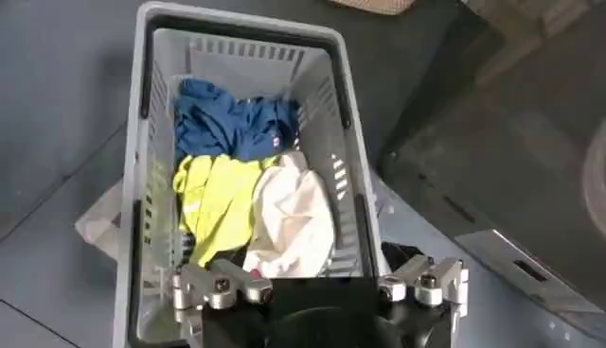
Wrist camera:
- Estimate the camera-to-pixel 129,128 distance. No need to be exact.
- About 36 cm from the camera.
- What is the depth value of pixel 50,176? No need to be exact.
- I'd say 51 cm.
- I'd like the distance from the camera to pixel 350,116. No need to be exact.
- 42 cm or so.
